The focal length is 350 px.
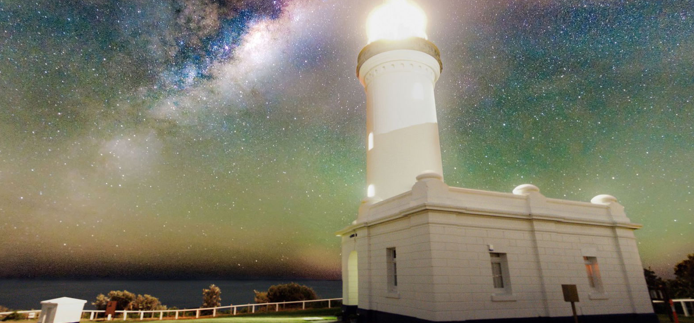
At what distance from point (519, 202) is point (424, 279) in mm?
5296

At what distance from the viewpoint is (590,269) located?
14.0 metres

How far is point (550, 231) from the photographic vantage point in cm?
1326

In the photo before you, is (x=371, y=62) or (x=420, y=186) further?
(x=371, y=62)

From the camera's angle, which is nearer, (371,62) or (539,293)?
(539,293)

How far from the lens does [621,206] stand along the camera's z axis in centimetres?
1531

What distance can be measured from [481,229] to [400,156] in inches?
242

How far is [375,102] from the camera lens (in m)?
19.2

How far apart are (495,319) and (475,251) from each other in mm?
2231

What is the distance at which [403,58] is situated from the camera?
62.4ft

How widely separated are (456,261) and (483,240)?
4.98ft

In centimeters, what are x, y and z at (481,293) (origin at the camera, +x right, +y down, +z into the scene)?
(455, 440, 1143)

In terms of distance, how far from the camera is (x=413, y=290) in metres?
11.6

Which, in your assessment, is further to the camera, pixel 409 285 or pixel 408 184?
pixel 408 184

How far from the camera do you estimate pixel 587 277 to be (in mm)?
13423

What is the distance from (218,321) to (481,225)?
12.2 m

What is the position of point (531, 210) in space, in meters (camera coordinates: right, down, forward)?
(7.16, 1.90, 13.12)

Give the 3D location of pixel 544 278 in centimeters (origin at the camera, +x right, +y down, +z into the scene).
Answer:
(728, 431, 1247)

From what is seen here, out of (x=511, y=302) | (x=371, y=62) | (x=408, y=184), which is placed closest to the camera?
(x=511, y=302)

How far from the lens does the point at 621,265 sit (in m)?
14.3

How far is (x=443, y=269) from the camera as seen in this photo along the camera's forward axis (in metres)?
11.0

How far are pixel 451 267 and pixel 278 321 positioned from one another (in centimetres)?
891

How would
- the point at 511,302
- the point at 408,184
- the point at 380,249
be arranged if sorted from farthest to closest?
1. the point at 408,184
2. the point at 380,249
3. the point at 511,302
